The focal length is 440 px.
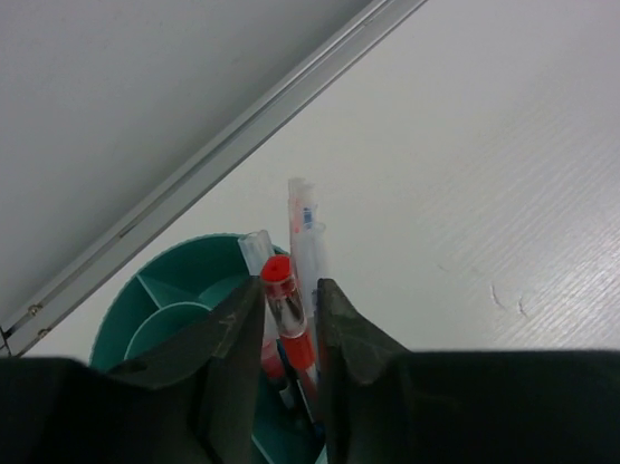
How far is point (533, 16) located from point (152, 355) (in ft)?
1.26

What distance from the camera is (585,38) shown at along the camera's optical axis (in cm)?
32.4

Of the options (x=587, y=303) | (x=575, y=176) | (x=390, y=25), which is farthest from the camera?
(x=390, y=25)

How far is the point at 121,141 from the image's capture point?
1.245 ft

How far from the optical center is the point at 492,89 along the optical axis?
0.33 meters

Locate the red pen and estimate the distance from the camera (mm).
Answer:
(277, 271), 173 mm

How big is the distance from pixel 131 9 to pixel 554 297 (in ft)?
1.15

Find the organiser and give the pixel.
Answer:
[148, 302]

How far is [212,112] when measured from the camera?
41.7 cm

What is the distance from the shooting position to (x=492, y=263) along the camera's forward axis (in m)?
0.29

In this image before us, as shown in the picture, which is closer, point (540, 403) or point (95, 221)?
point (540, 403)

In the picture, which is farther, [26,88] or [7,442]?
[26,88]

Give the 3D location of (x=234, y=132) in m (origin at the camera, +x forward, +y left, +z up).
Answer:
(0.409, 0.071, 0.093)

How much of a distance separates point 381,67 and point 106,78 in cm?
22.0

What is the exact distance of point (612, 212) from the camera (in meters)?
0.28

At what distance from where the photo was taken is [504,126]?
320 mm

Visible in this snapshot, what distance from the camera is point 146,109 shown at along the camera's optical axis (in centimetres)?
37.4

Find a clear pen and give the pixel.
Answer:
[303, 218]

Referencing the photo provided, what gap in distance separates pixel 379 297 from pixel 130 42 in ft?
0.87

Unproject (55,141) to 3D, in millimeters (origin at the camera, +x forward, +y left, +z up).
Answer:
(343, 202, 72)
